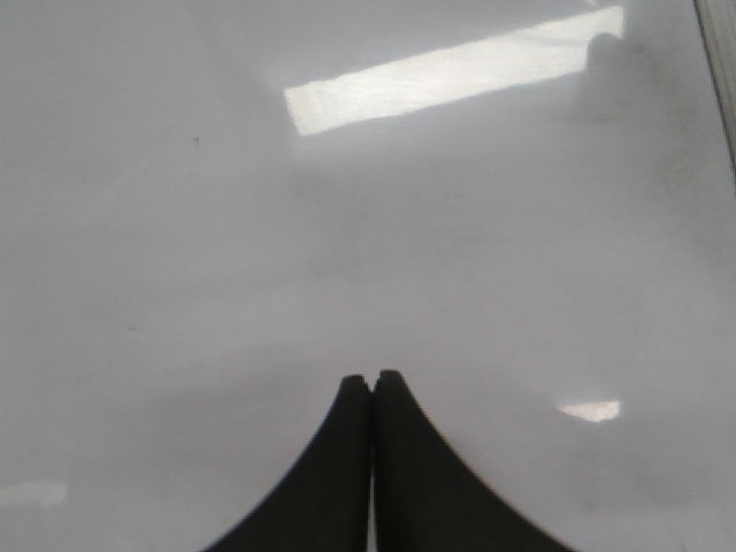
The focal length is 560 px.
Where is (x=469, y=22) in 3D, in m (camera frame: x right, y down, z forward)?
(0.031, -0.076, 0.179)

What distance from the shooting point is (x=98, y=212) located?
19.3 centimetres

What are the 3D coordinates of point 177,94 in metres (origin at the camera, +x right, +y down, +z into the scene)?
(-0.066, -0.057, 0.193)

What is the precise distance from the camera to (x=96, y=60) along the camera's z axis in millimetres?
200

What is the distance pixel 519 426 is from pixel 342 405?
0.282 ft

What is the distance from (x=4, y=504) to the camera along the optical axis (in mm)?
192

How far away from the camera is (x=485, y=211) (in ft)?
0.564

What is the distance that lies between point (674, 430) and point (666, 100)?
9.4 cm

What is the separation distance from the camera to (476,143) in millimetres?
174

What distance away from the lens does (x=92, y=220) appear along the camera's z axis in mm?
193

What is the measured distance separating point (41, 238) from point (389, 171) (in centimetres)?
12.3

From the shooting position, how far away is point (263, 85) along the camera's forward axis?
0.616 ft

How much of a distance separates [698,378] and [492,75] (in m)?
0.107

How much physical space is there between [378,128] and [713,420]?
0.129 m

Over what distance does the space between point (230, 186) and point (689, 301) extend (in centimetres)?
14.3

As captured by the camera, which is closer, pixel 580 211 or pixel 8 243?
pixel 580 211

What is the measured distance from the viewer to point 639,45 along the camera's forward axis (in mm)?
168

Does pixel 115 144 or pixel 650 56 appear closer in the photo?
pixel 650 56

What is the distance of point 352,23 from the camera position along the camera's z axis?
0.609ft

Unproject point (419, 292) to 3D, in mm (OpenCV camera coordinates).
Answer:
(14, 9, 173)
